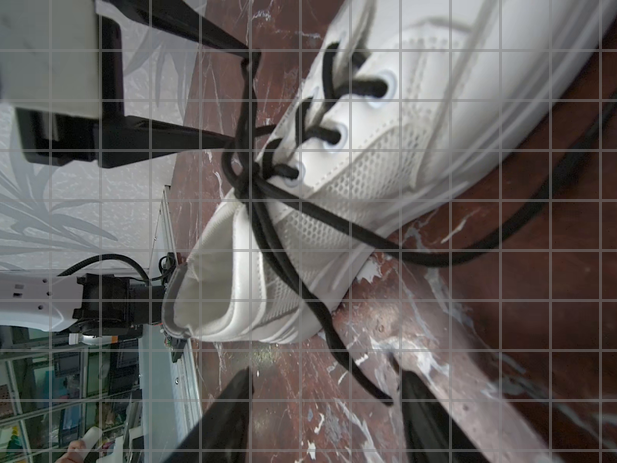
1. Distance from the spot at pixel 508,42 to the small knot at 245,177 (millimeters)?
It comes to 84 mm.
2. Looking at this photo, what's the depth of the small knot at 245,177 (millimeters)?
About 97 mm from the camera.
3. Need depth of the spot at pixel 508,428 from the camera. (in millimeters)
Its depth is about 89 mm.
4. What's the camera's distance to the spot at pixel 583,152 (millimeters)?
77 mm.
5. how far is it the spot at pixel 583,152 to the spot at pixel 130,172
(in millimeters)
About 777 mm, straight-line.
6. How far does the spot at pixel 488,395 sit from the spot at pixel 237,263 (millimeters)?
It's about 107 mm.
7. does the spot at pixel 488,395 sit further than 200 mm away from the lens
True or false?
false
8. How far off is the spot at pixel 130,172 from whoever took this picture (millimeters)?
Its depth is about 652 mm.
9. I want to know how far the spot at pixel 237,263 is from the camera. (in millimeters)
It's 103 mm away.
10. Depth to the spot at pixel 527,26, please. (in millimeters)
The camera is 59 mm from the spot at pixel 527,26.
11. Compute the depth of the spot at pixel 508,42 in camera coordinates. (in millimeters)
Estimated at 61 mm.
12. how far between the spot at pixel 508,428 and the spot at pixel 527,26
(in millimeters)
Approximately 117 mm.
